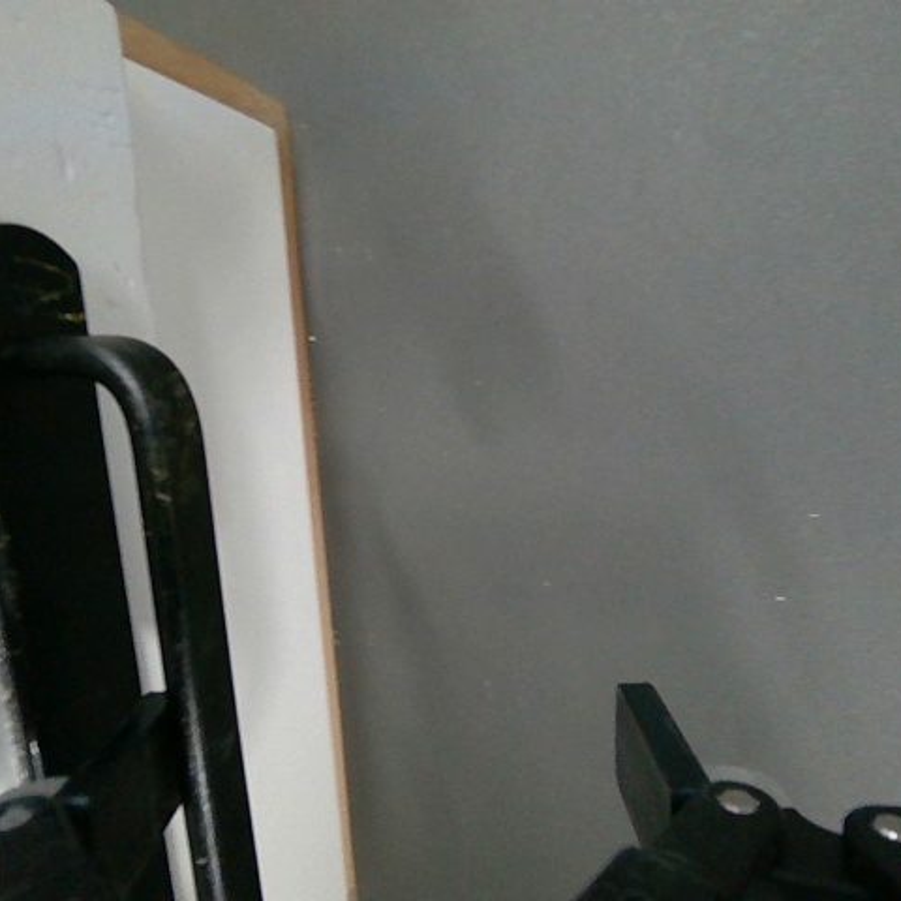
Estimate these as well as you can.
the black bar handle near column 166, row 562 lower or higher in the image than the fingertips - higher
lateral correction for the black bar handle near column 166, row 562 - left 3.9 cm
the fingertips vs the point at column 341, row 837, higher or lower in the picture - higher
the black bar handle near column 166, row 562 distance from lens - 12.4 cm
